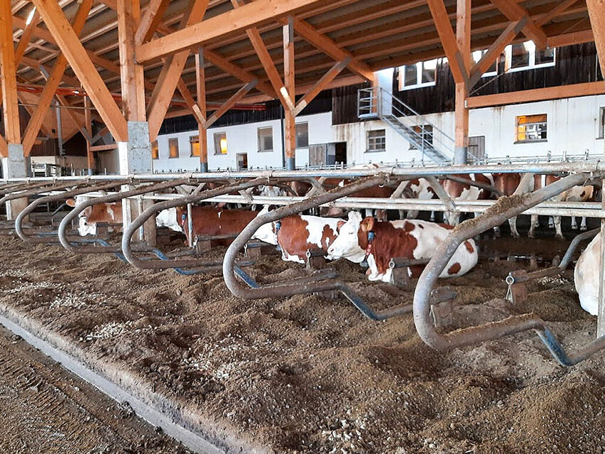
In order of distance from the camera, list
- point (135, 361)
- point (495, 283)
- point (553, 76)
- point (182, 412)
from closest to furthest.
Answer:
point (182, 412) < point (135, 361) < point (495, 283) < point (553, 76)

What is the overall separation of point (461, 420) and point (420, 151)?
1693cm

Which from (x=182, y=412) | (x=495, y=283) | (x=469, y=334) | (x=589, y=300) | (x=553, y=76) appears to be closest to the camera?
(x=469, y=334)

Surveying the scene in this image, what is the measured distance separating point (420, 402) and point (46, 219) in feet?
31.4

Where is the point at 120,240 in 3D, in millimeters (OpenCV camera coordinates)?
(-2890, 214, 8367)

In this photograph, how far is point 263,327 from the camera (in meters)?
3.83

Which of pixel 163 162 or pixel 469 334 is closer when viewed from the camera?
pixel 469 334

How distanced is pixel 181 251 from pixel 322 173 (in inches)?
116

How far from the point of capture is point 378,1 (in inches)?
433

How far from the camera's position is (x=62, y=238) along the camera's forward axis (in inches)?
162

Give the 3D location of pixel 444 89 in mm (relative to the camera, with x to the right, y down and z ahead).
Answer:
(4709, -4547, 18037)

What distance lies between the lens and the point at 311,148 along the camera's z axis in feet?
73.4

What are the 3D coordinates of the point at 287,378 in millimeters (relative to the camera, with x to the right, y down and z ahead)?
(-80, 822, 2912)

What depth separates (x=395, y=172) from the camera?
3.08 m

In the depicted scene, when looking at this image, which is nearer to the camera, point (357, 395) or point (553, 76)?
point (357, 395)

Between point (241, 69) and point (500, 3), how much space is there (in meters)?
8.19

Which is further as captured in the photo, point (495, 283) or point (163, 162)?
point (163, 162)

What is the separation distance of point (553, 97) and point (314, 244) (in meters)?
10.2

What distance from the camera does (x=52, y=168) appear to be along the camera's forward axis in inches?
1029

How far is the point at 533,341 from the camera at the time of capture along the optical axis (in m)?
3.28

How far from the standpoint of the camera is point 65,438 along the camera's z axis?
104 inches

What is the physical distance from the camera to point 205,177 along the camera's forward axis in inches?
181

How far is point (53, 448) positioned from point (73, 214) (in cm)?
196
